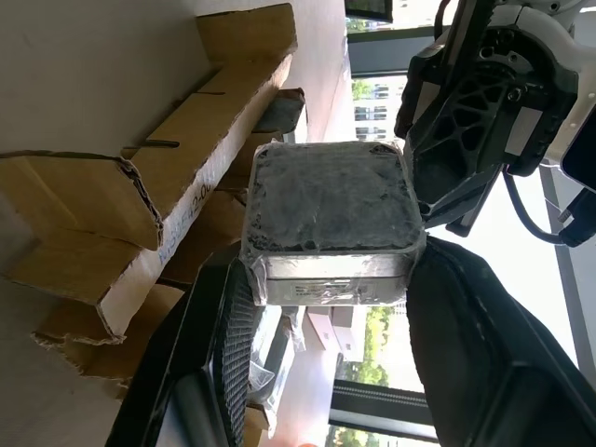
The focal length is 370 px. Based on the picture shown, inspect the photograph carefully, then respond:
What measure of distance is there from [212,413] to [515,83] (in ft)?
0.481

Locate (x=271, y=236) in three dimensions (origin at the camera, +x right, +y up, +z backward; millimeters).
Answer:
(-5, -3, -88)

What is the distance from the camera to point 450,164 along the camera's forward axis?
13.6 centimetres

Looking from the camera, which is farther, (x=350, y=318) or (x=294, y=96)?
(x=350, y=318)

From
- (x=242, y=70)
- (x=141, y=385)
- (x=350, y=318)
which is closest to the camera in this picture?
(x=141, y=385)

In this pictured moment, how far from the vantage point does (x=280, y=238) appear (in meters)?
0.088

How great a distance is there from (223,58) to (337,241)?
15.1 cm

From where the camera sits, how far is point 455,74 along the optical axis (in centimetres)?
13.2

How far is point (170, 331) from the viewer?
65 millimetres

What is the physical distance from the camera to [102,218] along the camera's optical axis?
0.327 ft

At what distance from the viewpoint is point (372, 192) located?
3.79 inches

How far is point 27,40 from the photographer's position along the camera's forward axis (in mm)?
103

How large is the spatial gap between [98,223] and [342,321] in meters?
0.397

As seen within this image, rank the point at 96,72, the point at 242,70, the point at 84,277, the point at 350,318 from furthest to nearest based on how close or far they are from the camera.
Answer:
the point at 350,318 > the point at 242,70 > the point at 96,72 > the point at 84,277

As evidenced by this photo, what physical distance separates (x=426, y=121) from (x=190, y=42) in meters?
0.121

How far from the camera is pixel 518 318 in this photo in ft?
0.207

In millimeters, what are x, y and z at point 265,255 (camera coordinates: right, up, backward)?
(-6, -8, -85)

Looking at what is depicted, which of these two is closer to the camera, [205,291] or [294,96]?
[205,291]

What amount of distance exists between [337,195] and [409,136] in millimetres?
58

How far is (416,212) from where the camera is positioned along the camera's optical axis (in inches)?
3.60

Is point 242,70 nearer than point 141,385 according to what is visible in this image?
No

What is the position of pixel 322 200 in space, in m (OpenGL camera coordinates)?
(0.008, 0.006, -0.095)

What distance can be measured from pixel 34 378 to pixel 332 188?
0.101m
